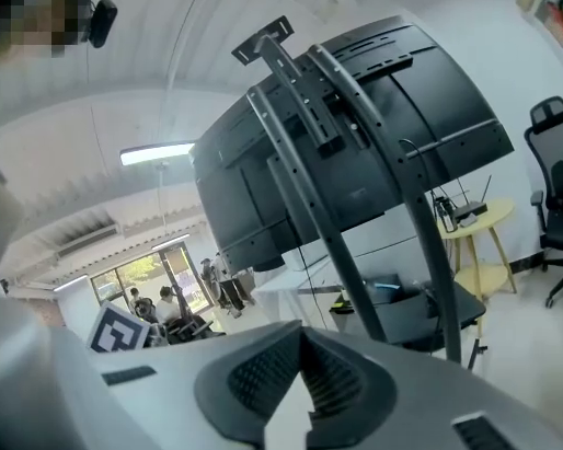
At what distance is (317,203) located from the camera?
1.235 feet

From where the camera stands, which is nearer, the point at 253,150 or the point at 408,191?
the point at 408,191

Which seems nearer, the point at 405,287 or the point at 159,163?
the point at 405,287

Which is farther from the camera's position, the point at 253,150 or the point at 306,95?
the point at 253,150

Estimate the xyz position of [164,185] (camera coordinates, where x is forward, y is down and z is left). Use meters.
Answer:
(2.519, -0.678, 1.969)

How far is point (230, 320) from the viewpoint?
130.60 inches

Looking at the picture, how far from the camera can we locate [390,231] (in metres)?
1.03

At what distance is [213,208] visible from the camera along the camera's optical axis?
72.7 cm

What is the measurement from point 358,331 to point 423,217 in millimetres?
470

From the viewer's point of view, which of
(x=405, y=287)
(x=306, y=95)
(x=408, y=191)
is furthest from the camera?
(x=405, y=287)

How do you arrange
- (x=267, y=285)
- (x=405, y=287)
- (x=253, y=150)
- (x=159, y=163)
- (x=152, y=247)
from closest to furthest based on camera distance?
1. (x=253, y=150)
2. (x=405, y=287)
3. (x=267, y=285)
4. (x=159, y=163)
5. (x=152, y=247)

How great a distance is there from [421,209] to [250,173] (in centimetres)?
54.8

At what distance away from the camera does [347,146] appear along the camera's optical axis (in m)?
0.42

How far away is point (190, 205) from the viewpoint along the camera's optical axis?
4185mm

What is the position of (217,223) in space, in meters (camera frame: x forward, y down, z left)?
(0.721, -0.007, 0.284)

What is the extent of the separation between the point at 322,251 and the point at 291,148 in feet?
3.63

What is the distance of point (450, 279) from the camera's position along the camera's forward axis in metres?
0.26

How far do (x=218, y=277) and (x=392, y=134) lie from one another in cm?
450.1

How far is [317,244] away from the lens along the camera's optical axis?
4.466 ft

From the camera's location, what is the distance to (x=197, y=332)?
4.424 feet

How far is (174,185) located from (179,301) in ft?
6.29

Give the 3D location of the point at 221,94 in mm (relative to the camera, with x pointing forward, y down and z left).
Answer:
(1636, -1510, 717)

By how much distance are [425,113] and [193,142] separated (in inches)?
84.08
